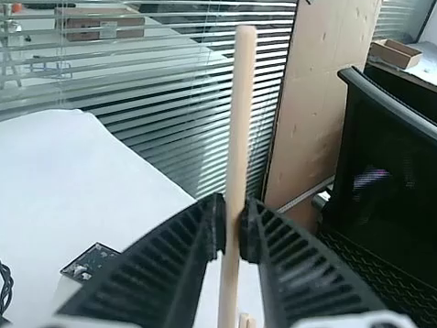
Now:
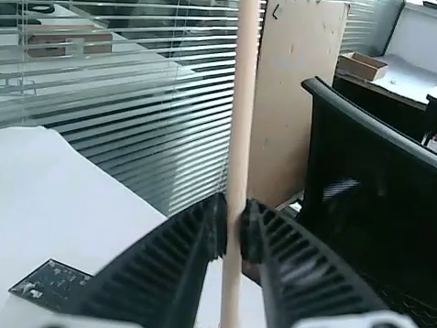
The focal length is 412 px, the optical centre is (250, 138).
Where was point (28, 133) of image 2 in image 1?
[66, 116]
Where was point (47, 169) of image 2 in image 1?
[82, 150]
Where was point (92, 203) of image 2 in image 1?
[125, 185]
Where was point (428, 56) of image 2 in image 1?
out of view
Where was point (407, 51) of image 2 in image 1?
out of view
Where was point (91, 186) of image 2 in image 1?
[124, 168]
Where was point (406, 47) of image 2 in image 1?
out of view
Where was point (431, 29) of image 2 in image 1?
out of view
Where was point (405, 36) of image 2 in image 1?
out of view
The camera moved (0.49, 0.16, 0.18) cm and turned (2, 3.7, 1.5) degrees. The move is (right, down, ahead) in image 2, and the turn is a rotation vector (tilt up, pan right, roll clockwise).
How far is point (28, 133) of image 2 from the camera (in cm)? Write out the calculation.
Same point in image 1: (66, 116)
Lens distortion: small
Corrected for the turn = (66, 116) rotated by (-2, -3.7, -1.5) degrees = (33, 135)
Shift in x = 33 - 28 = 5 px, too small to triangulate
Depth ≈ 66.3 cm
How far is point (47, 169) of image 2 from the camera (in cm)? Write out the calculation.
Same point in image 1: (82, 150)
Lens distortion: small
Corrected for the turn = (82, 150) rotated by (-2, -3.7, -1.5) degrees = (50, 170)
Shift in x = 50 - 47 = 3 px, too small to triangulate
Depth ≈ 59.5 cm
